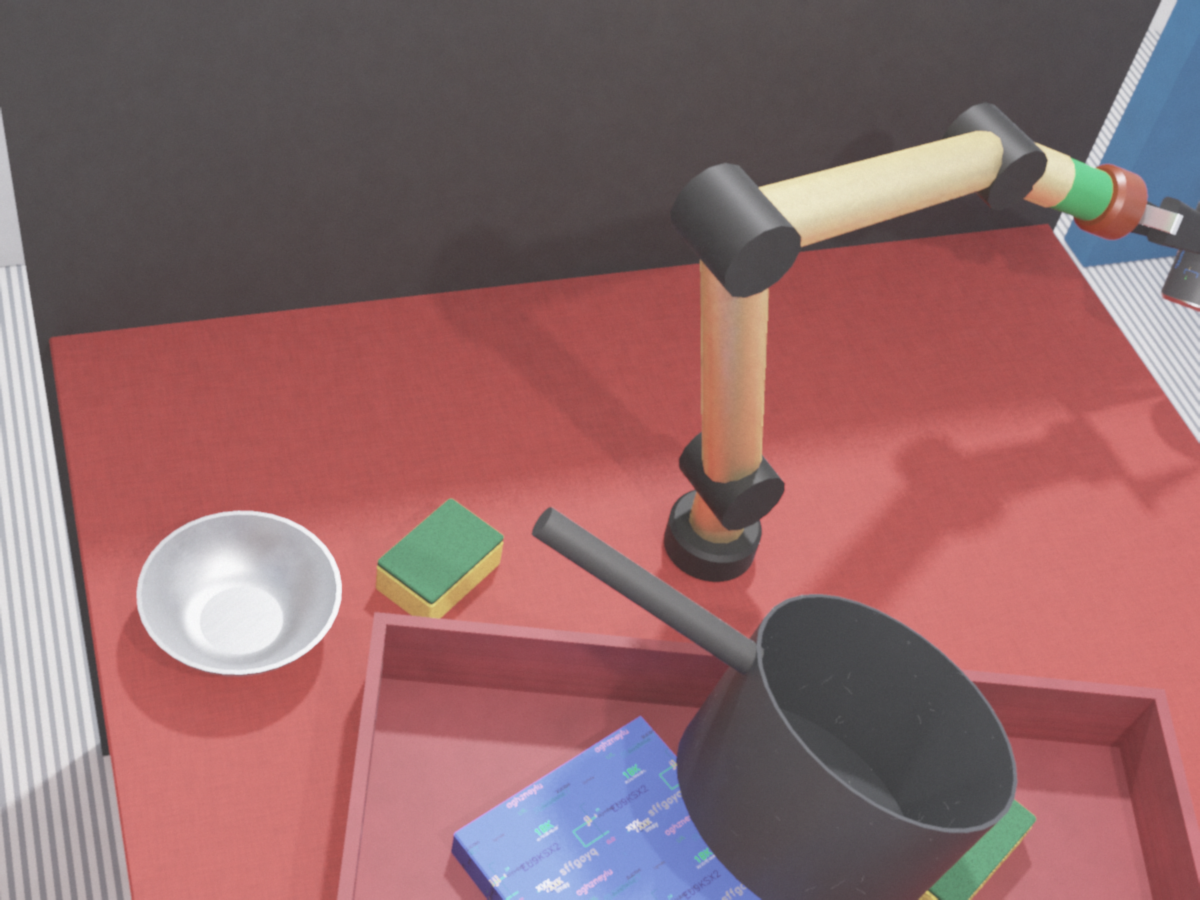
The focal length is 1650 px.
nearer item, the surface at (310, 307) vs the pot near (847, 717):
pot near (847, 717)
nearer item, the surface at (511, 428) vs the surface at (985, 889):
surface at (985, 889)
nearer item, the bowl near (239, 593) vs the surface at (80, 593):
bowl near (239, 593)
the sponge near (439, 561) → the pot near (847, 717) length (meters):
0.33
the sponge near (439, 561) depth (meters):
1.28
